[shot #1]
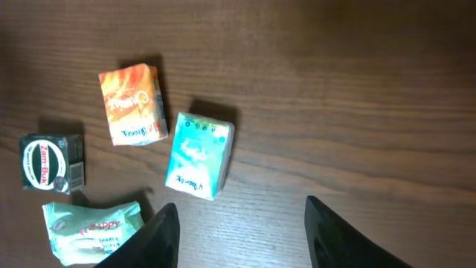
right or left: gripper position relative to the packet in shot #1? right
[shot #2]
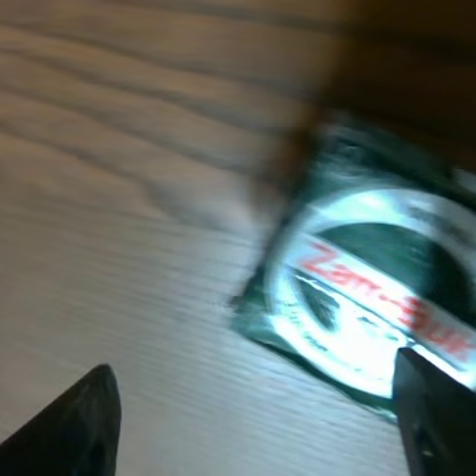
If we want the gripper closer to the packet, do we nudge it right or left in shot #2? right
